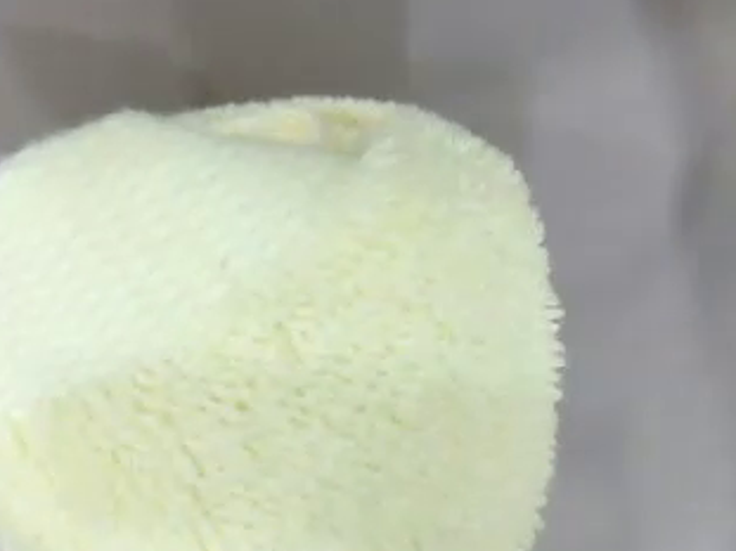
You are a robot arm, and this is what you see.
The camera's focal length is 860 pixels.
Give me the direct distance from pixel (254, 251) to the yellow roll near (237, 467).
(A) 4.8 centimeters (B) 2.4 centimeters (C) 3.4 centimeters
B

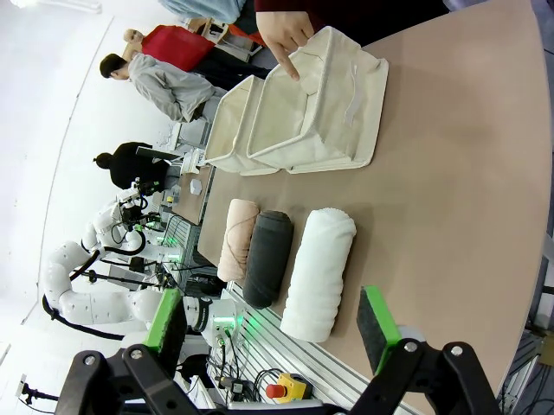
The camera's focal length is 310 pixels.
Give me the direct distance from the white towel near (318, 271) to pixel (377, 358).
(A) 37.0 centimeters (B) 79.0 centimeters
A

